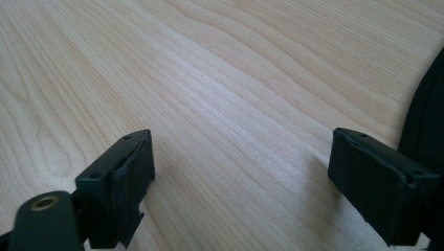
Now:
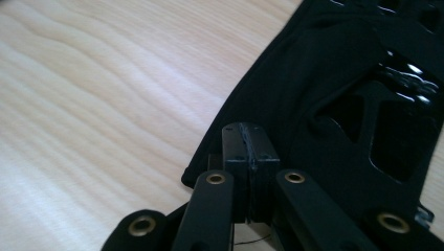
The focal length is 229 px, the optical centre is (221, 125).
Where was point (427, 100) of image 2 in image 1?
out of view
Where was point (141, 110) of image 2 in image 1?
[300, 95]
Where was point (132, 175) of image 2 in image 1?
[300, 156]
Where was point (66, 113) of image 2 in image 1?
[224, 88]
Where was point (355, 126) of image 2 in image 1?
out of view
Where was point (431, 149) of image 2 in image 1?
out of view
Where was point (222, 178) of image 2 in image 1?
on the gripper
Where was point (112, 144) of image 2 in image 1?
[275, 123]
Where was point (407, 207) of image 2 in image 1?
out of view
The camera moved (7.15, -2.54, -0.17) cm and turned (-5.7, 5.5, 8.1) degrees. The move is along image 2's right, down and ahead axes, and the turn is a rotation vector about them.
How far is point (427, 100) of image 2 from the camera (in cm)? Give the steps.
In image 1: out of view, so can't triangulate
Depth ≈ 11.4 cm
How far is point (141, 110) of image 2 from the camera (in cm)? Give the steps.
In image 1: (300, 95)
Lens distortion: small
With the camera's turn undone = (300, 95) rotated by (5.7, -5.5, -8.1) degrees = (271, 63)
Shift in x = 271 − 141 = 130 px
Pixels from centre = 271 − 221 = 50 px
Depth = (focal length × move right − pixels from centre × move ahead) ÷ shift = (229 × 7.15 − 50 × (-0.17)) ÷ 130 = (1637.35 − (-8.5)) ÷ 130 = 1645.85 ÷ 130 = 12.7 cm
